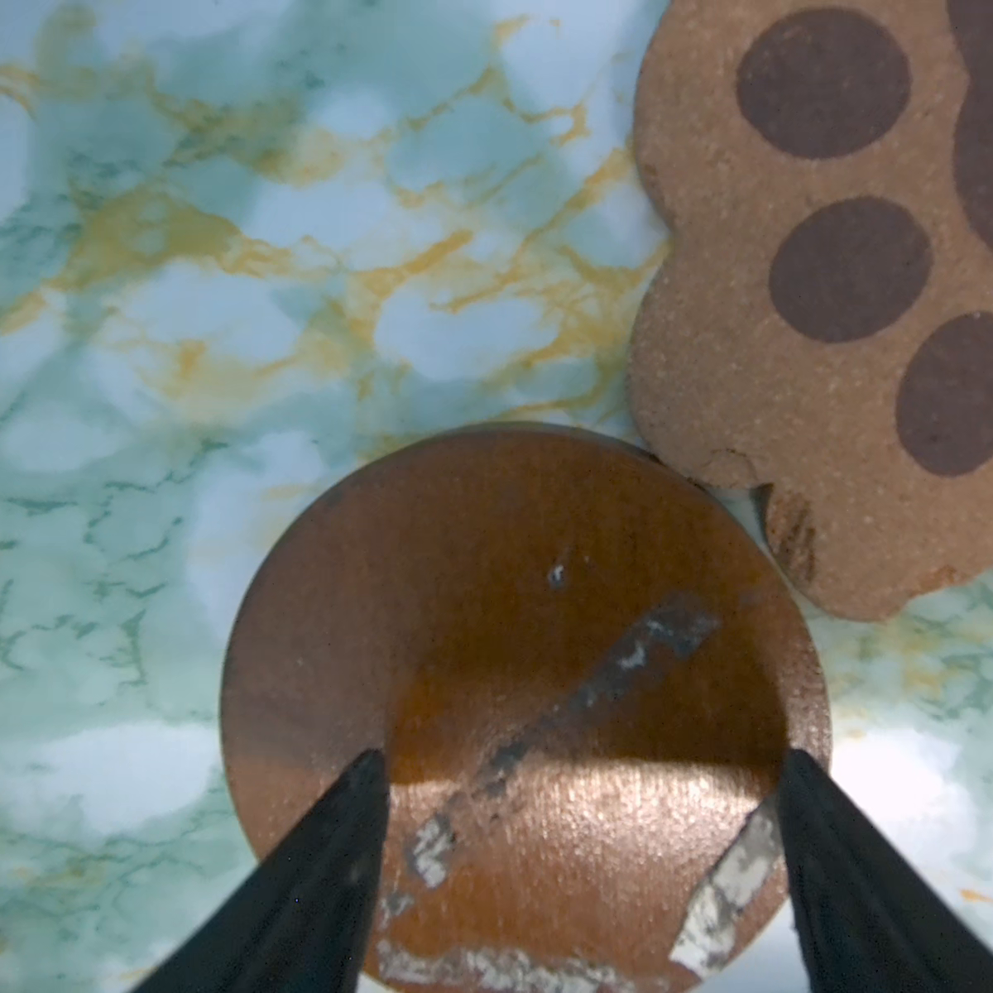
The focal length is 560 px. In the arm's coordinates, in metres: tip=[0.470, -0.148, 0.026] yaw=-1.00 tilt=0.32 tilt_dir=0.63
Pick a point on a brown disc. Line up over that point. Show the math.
Brown disc: at (523, 653)
Spot straight below the gripper: (569, 768)
Error right in the picture ≈ -0.008 m
Error up in the picture ≈ 0.019 m
Picture right, in the arm's axes = (cos(yaw), sin(yaw)) = (cos(-1.00), sin(-1.00)) = (0.540, -0.841)
Picture up, in the arm's axes = (-sin(yaw), cos(yaw)) = (0.841, 0.540)
Move = error right × picture right + error up × picture up = -0.008 × (0.540, -0.841) + 0.019 × (0.841, 0.540) = (0.012, 0.017) m
New position = tip + move = (0.470, -0.148) + (0.012, 0.017) = (0.482, -0.131) m
Length of the move = √(0.012² + 0.017²) = 0.021 m
Lined up before moving (within 0.02 m)? 0.021 ≥ 0.02, so no
